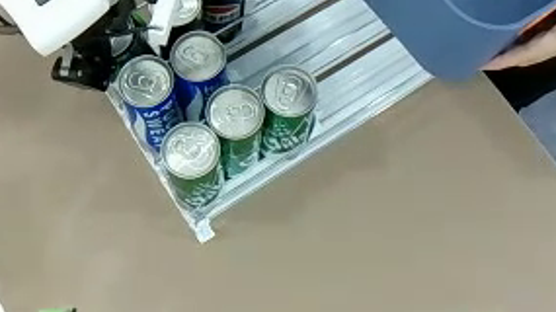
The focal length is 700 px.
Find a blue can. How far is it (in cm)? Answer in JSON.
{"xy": [199, 57], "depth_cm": 63.5}
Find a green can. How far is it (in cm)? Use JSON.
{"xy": [289, 88], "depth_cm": 62.9}
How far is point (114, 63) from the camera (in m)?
0.643
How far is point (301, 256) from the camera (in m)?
0.715
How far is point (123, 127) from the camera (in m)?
0.764
